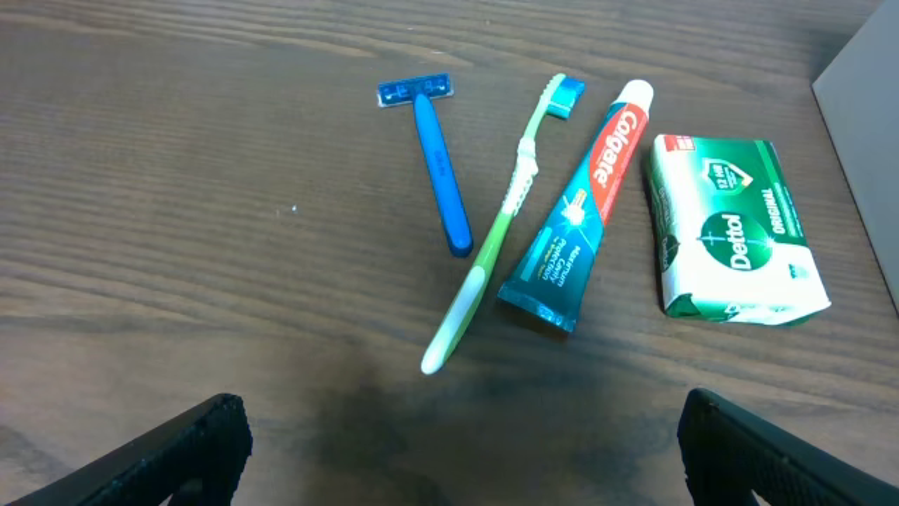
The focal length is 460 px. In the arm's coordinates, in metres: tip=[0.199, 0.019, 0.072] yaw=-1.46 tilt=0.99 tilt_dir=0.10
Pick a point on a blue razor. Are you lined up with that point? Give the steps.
Blue razor: at (438, 146)
Going straight down, the gripper lands at: (446, 462)
Error right in the picture ≈ -0.006 m
Error up in the picture ≈ 0.144 m
Picture right, in the arm's axes = (cos(yaw), sin(yaw)) = (cos(-1.46), sin(-1.46)) = (0.111, -0.994)
Picture up, in the arm's axes = (-sin(yaw), cos(yaw)) = (0.994, 0.111)
Move = error right × picture right + error up × picture up = -0.006 × (0.111, -0.994) + 0.144 × (0.994, 0.111) = (0.142, 0.022) m
Target = tip + move = (0.199, 0.019) + (0.142, 0.022) = (0.341, 0.041) m
Length of the move = √(0.142² + 0.022²) = 0.144 m
Lined up (within 0.02 m)? 0.144 ≥ 0.02, so no
